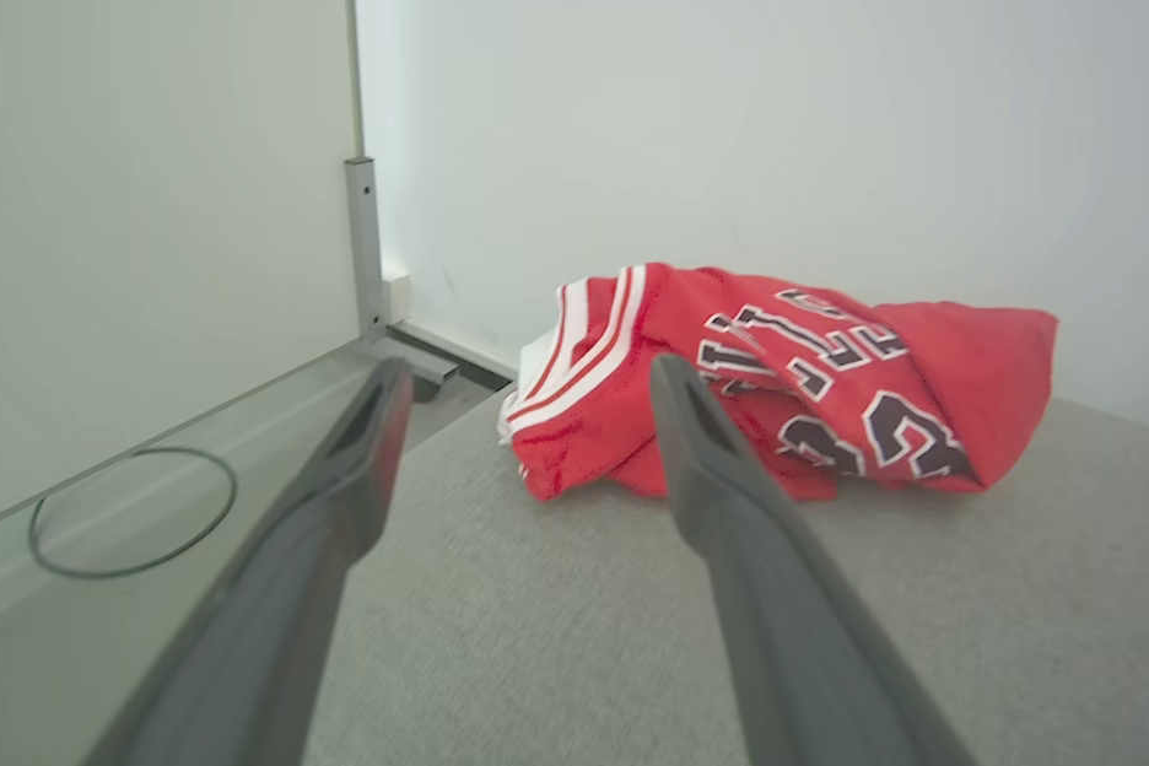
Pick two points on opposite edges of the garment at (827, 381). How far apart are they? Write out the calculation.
True size ≈ 27.4 cm
Opposite edges: (523, 381), (1050, 381)
Size in the image = 1050 − 523 = 527 px
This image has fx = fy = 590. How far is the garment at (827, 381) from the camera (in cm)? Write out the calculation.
Depth = focal length × true size ÷ size in the image = 590 × 27.4 ÷ 527 = 30.7 cm
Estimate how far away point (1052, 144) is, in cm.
50.6
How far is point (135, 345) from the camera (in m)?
0.715
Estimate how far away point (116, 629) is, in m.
0.646
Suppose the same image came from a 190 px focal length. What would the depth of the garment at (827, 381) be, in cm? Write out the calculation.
Depth = focal length × true size ÷ size in the image = 190 × 27.4 ÷ 527 = 9.9 cm
